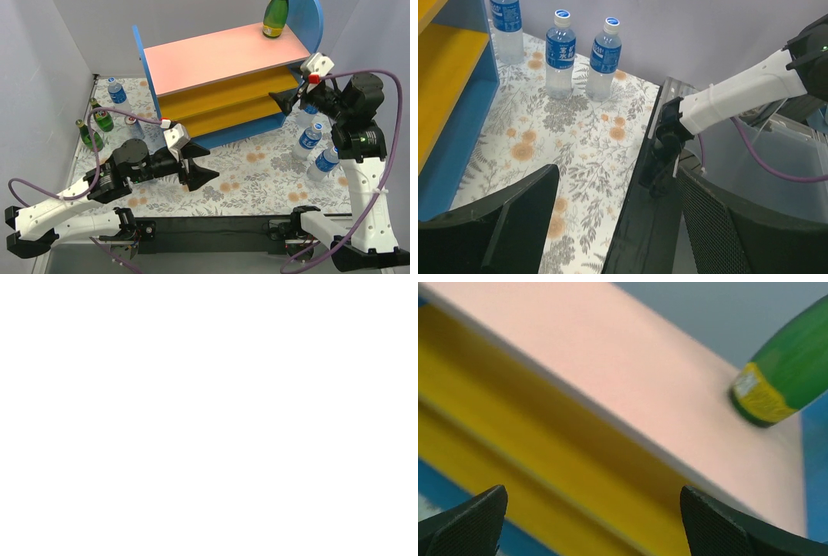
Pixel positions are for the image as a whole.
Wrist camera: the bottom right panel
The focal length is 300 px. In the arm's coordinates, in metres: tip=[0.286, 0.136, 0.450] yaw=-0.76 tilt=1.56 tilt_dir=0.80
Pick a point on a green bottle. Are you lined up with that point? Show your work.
Green bottle: pixel (784, 371)
Where the gripper would land, going straight down: (573, 517)
Error right in the image ≈ 0.165 m
Error up in the image ≈ 0.140 m
Image right, in the arm's axes = (cos(yaw), sin(yaw)) = (cos(-0.76), sin(-0.76)) = (0.725, -0.689)
Image up, in the arm's axes = (-sin(yaw), cos(yaw)) = (0.689, 0.725)
Move = error right × image right + error up × image up = 0.165 × (0.725, -0.689) + 0.140 × (0.689, 0.725) = (0.216, -0.012) m
Target = tip + move = (0.286, 0.136) + (0.216, -0.012) = (0.502, 0.124) m
Distance to move = √(0.216² + (-0.012)²) = 0.216 m
Lined up (within 0.02 m)? 0.216 ≥ 0.02, so no
